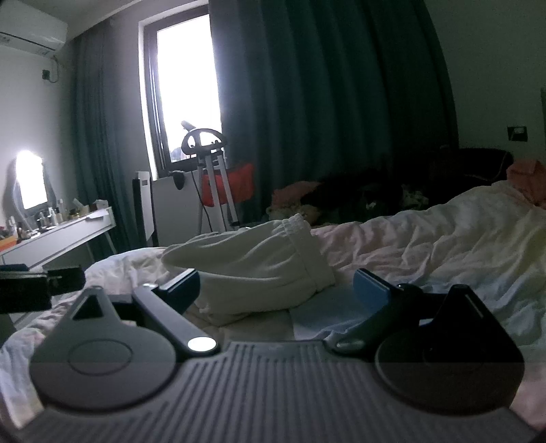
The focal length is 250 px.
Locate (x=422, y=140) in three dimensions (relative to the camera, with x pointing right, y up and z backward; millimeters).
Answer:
(1085, 553, -1630)

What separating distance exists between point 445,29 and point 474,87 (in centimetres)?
56.6

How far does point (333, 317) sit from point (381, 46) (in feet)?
6.232

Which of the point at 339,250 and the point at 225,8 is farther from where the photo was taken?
the point at 225,8

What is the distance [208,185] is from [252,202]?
41.5 centimetres

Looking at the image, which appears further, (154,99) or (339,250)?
(154,99)

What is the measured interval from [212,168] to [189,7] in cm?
157.5

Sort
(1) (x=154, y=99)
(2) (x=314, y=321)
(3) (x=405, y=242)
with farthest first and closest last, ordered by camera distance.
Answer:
(1) (x=154, y=99) > (3) (x=405, y=242) > (2) (x=314, y=321)

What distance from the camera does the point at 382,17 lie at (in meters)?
1.400

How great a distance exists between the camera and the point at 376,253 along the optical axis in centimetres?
55.6

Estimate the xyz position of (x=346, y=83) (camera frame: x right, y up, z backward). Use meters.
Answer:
(0.467, 0.894, -1.531)

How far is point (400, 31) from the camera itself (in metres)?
1.427

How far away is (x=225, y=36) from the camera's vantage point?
1.465 m

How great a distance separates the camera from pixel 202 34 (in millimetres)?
1631

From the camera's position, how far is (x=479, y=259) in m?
0.413

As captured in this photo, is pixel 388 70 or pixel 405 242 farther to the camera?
pixel 388 70

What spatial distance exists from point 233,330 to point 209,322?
2.08 inches

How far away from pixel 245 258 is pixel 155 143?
5.930 feet

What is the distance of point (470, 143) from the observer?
1533 mm

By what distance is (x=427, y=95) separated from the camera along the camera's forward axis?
1.556m

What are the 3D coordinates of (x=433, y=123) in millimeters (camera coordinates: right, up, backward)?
(1200, 701, -1605)

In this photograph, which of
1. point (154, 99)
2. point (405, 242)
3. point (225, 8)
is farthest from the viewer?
point (154, 99)

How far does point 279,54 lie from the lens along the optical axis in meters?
1.507
